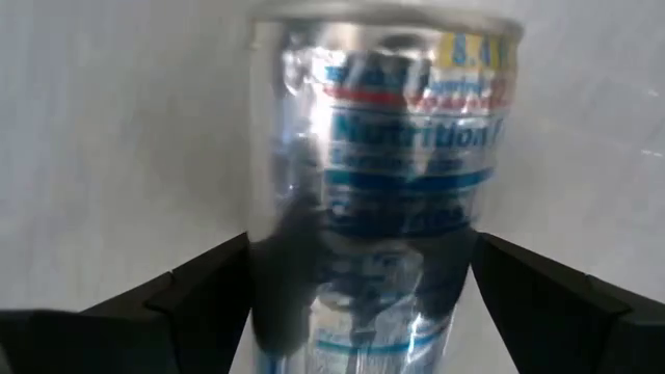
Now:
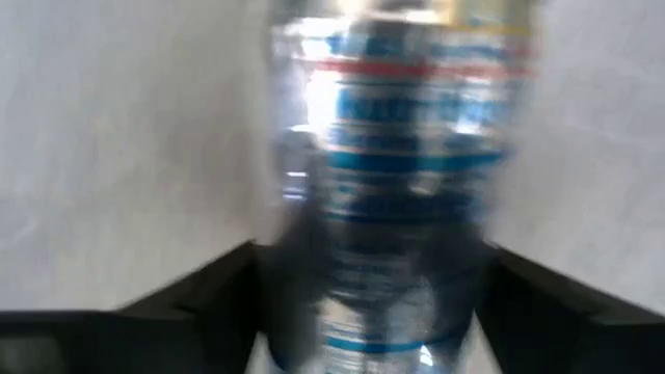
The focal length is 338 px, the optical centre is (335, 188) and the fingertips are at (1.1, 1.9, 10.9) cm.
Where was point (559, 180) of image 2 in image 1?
[532, 183]
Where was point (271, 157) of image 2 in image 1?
[271, 169]
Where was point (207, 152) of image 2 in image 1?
[200, 158]
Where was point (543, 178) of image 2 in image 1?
[518, 181]
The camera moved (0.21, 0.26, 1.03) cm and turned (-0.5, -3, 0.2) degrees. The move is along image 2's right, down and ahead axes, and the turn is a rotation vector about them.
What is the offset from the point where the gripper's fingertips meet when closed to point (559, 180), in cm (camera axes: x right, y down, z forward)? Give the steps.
Match in image 1: (532, 183)
Lens distortion: too large to triangulate
Depth: about 10.3 cm
Right of the camera = (x - centre x) * depth / focal length = (559 - 335) * 10.3 / 338 = 6.8 cm
Down from the camera = (y - centre y) * depth / focal length = (180 - 188) * 10.3 / 338 = -0.2 cm
From the fingertips = (right, down, depth) - fingertips = (6.8, -0.2, 10.3) - (1.1, 1.9, 10.9) = (5.7, -2.1, -0.6) cm
If I closed now, would that point be between the fingertips? no
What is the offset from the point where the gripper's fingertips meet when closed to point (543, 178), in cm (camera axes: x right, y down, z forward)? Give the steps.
Match in image 1: (518, 181)
Lens distortion: small
With the camera's turn undone = (518, 181) rotated by (0.5, 3, -0.2) degrees = (542, 177)
Parallax in x = 542 - 543 = -1 px, too small to triangulate
Depth: about 10.2 cm
Right of the camera = (x - centre x) * depth / focal length = (543 - 335) * 10.2 / 338 = 6.3 cm
Down from the camera = (y - centre y) * depth / focal length = (178 - 188) * 10.2 / 338 = -0.3 cm
From the fingertips = (right, down, depth) - fingertips = (6.3, -0.3, 10.2) - (1.1, 1.9, 10.9) = (5.2, -2.2, -0.7) cm
If I closed now, would that point be between the fingertips? no
